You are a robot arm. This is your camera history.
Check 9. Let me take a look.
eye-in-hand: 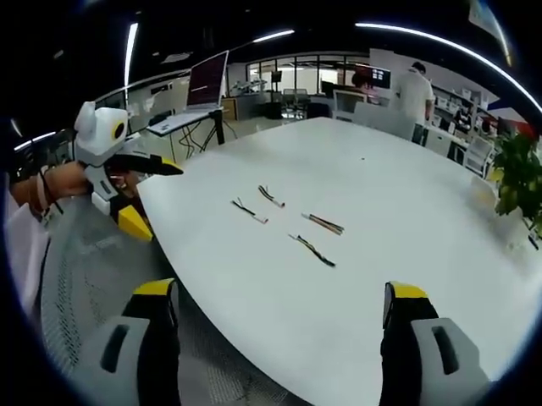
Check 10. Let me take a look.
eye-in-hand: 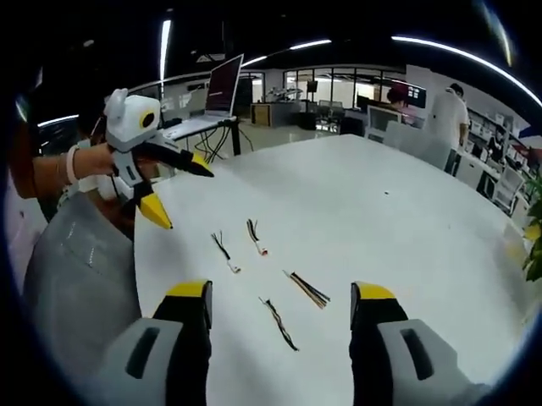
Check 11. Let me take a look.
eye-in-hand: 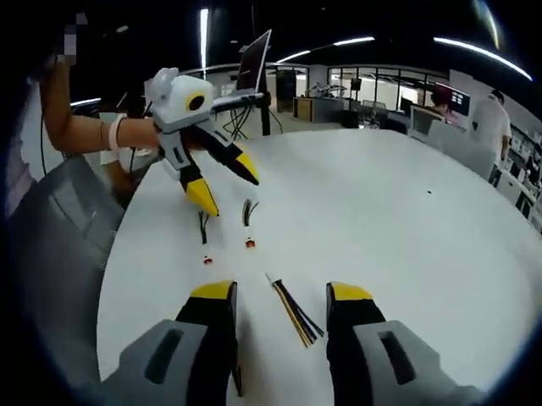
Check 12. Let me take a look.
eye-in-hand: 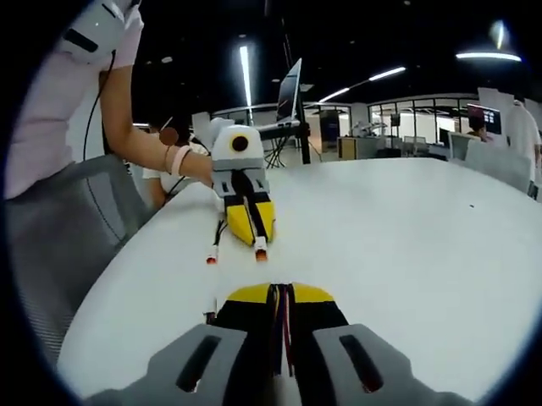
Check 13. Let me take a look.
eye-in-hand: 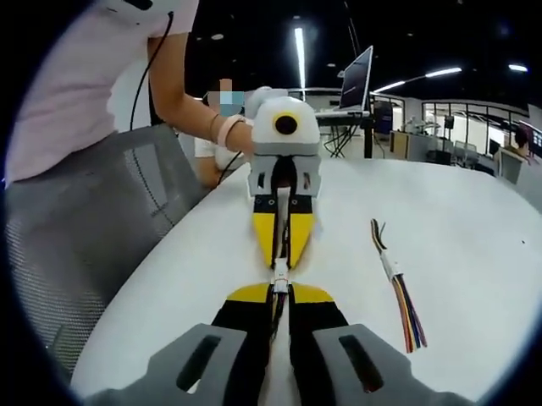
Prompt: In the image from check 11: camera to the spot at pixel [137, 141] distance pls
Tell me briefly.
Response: Close to 19.5 cm.

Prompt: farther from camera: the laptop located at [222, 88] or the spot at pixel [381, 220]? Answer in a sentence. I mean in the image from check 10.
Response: The more distant is the laptop located at [222, 88].

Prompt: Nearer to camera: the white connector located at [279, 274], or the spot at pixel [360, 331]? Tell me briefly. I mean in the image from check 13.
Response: The spot at pixel [360, 331], by the look of it.

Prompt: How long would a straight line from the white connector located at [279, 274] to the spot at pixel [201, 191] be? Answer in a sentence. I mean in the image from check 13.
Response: They're about 25.6 cm apart.

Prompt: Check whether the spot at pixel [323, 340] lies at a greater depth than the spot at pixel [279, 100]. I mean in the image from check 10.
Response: No.

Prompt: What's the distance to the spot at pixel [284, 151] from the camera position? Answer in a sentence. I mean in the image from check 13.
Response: The spot at pixel [284, 151] sits about 19.4 cm away.

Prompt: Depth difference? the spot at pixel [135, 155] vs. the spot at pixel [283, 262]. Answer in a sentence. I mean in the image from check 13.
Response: My estimate is 5.2 cm.

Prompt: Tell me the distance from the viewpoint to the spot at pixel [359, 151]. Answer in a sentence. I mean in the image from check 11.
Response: The depth is 46.8 cm.

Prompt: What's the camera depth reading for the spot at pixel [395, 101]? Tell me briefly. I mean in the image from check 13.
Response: 407.0 cm.

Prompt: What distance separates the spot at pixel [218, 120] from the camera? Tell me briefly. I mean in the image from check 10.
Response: Approximately 54.2 cm.

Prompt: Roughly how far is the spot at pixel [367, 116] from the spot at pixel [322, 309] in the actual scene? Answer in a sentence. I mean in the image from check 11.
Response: The distance is about 515.5 cm.

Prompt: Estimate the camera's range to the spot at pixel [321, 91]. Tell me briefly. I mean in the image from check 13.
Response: Around 463.6 cm.

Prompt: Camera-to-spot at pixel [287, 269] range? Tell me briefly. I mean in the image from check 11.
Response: Approximately 17.4 cm.

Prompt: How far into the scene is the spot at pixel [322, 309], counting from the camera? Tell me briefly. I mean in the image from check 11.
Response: Depth: 13.5 cm.

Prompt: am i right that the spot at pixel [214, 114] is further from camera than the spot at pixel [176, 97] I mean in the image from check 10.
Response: No.

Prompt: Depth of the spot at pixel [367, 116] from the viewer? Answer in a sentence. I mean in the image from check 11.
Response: The camera is 391.9 cm from the spot at pixel [367, 116].

